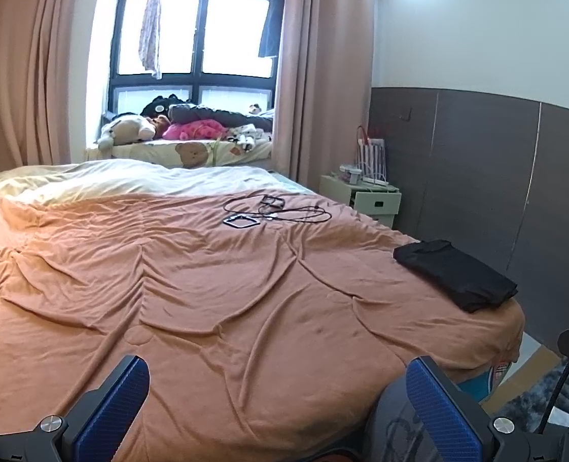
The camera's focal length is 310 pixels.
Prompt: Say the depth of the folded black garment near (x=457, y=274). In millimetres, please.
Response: 673 mm

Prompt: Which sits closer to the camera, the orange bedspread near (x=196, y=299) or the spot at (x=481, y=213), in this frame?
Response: the orange bedspread near (x=196, y=299)

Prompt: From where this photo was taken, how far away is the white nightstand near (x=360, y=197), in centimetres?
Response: 179 cm

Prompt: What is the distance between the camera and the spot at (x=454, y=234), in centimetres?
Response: 157 cm

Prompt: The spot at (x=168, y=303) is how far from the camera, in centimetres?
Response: 52 cm

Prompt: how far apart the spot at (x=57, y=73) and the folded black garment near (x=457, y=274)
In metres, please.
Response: 1.96 m

